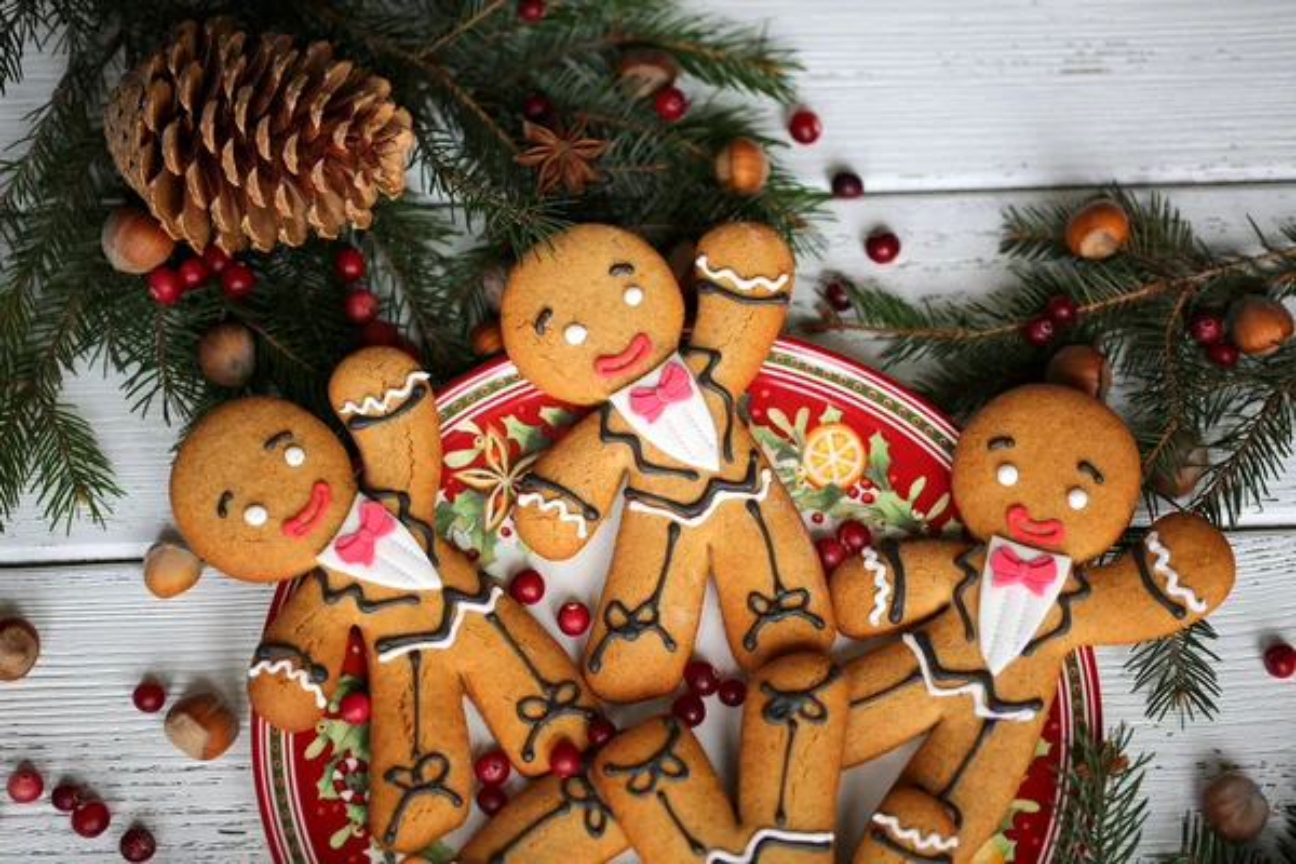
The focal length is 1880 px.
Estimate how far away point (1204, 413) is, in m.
0.592
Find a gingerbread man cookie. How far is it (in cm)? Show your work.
Location: (374, 590)
Edges: (258, 400), (469, 802)
Size in pixels = √((469 − 258)² + (802 − 400)²) = 454 px
True size ≈ 13.5 cm
Depth = focal length × true size / size in pixels = 1880 × 13.5 / 454 = 55.9 cm
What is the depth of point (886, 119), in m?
0.613
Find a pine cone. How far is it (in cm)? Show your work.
Location: (255, 139)
Edges: (104, 122), (402, 156)
Size in pixels = √((402 − 104)² + (156 − 122)²) = 300 px
True size ≈ 8.3 cm
Depth = focal length × true size / size in pixels = 1880 × 8.3 / 300 = 52.0 cm
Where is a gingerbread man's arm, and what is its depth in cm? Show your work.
Location: (1156, 584)
Edges: (1068, 640), (1227, 541)
Size in pixels = √((1227 − 1068)² + (640 − 541)²) = 187 px
True size ≈ 5.6 cm
Depth = focal length × true size / size in pixels = 1880 × 5.6 / 187 = 56.3 cm
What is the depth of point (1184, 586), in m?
0.560
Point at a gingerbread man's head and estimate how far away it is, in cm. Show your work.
Location: (1048, 471)
Edges: (955, 448), (1137, 495)
Size in pixels = √((1137 − 955)² + (495 − 448)²) = 188 px
True size ≈ 5.6 cm
Depth = focal length × true size / size in pixels = 1880 × 5.6 / 188 = 56.0 cm
